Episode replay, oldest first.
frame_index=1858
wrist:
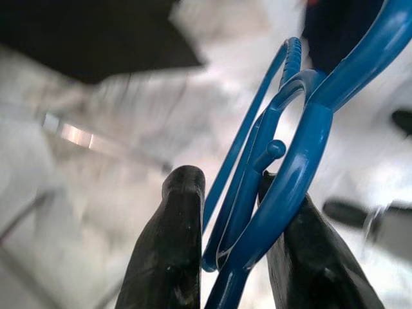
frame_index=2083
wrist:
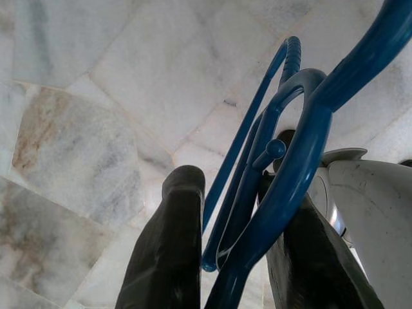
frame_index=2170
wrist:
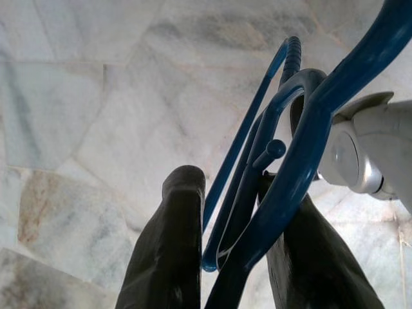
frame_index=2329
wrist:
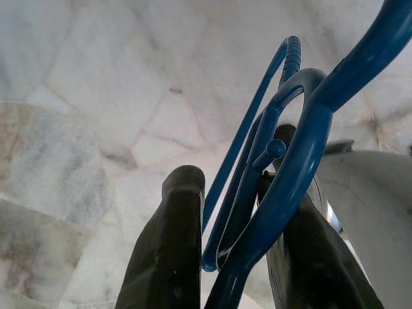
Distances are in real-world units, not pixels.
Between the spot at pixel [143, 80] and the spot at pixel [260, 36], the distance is 30.6 centimetres.
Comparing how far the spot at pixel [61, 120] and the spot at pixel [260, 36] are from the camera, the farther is the spot at pixel [61, 120].
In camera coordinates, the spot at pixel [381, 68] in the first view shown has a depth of 6.1 centimetres.
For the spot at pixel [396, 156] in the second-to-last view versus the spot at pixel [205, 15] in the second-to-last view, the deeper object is the spot at pixel [205, 15] in the second-to-last view.
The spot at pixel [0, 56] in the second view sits 74.4 centimetres from the camera.
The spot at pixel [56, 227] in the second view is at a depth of 78.4 centimetres.
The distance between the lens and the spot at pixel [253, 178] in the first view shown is 9.4 centimetres.
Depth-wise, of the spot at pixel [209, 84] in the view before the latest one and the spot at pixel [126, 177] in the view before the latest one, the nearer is the spot at pixel [209, 84] in the view before the latest one.
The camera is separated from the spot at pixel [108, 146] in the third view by 72.7 centimetres.
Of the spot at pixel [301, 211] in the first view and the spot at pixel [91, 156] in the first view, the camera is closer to the spot at pixel [301, 211] in the first view.
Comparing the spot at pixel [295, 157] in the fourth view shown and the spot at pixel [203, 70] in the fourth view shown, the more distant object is the spot at pixel [203, 70] in the fourth view shown.
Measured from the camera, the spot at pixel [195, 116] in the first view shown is 90.1 centimetres away.
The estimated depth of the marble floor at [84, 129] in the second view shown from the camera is 72.7 centimetres.
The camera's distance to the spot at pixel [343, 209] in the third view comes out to 64.1 centimetres.
